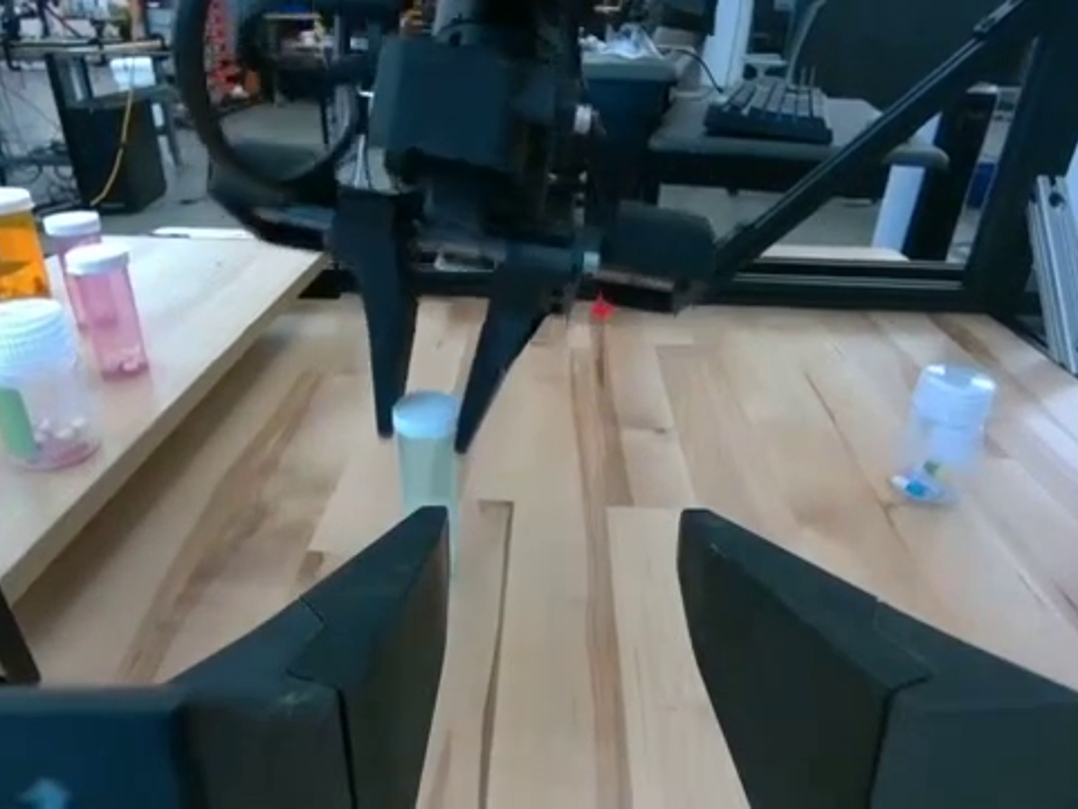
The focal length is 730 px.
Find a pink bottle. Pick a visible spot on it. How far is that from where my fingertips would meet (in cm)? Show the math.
Where the fingertips would meet: pixel (568, 538), depth ≈ 11.0 cm
Pink bottle: pixel (97, 261), depth ≈ 33.8 cm
Ahead = object depth - fingertip depth = 33.8 - 11.0 = 22.8 cm
Right of the fingertips ≈ -19.9 cm
Down from the fingertips ≈ -8.9 cm
Total distance = sqrt(ahead^2 + right^2 + down^2) = sqrt(22.8^2 + (-19.9)^2 + (-8.9)^2) = 31.5 cm
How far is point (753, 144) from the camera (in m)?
0.908
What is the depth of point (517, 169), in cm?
23.1
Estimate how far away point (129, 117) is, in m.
3.529
